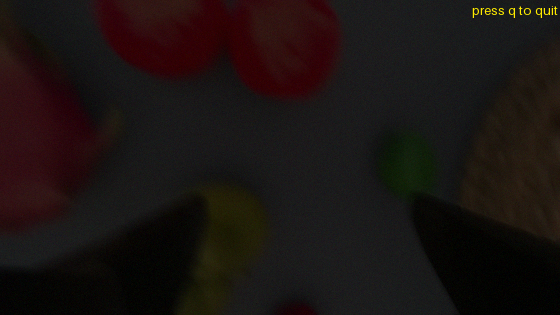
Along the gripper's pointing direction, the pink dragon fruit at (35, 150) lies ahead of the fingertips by 55 millimeters.
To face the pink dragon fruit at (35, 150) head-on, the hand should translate 151 millimeters left and 6 millimeters up.
